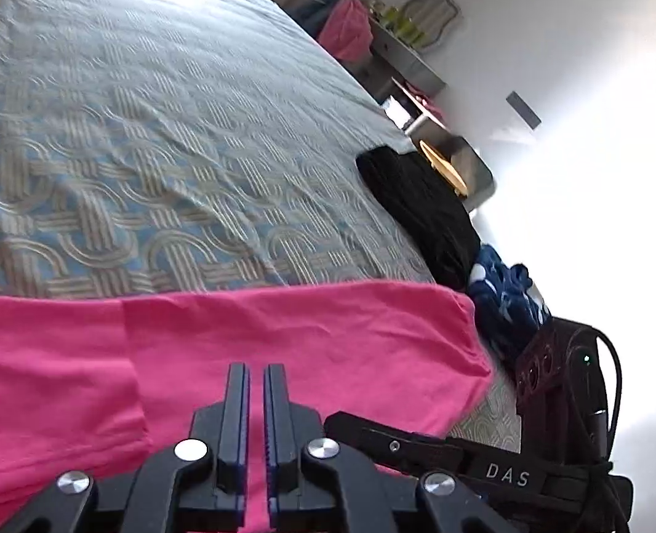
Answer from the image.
the point at (143, 231) vs the point at (165, 109) closest - the point at (143, 231)
the point at (77, 127) vs the point at (229, 68) closest - the point at (77, 127)
foreground pick, the point at (176, 303) vs the point at (293, 6) - the point at (176, 303)
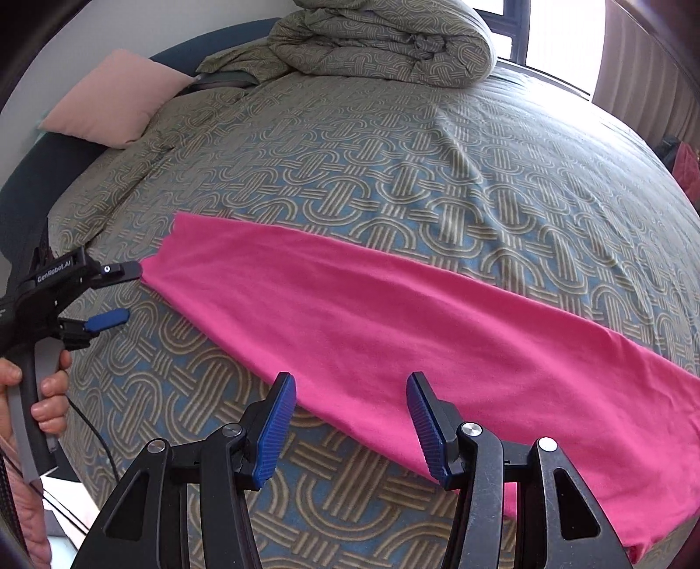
the point at (334, 487) vs the point at (312, 194) closest - the point at (334, 487)
the point at (573, 216) vs the point at (493, 409) closest - the point at (493, 409)
foreground pick, the point at (503, 282) vs the point at (509, 353) - the point at (509, 353)
